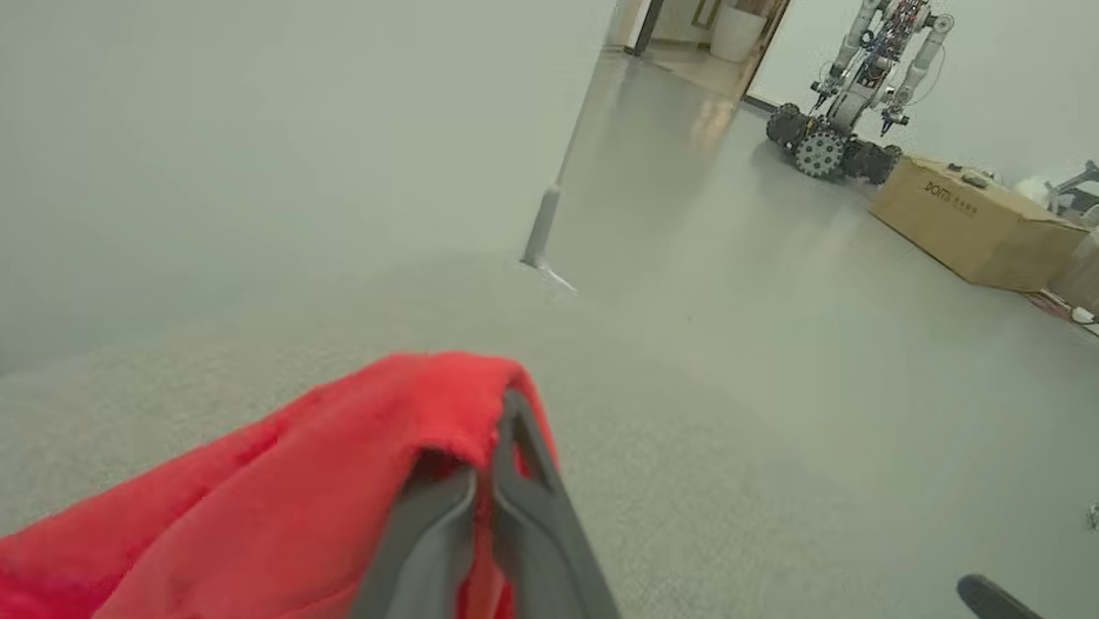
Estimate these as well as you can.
Input: wondering how long the cardboard box @ 1006,244 is
(Unit: feet) Just the number.
Output: 2.1
Input: Do you know how wide the cardboard box @ 1006,244 is in feet? Just the number.
Output: 1.0
